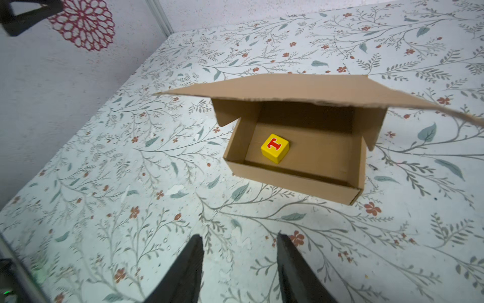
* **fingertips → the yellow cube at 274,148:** 16.1 cm
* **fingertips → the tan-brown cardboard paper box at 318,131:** 21.5 cm
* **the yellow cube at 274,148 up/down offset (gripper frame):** down by 2.0 cm
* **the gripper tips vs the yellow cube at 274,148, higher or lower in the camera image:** lower
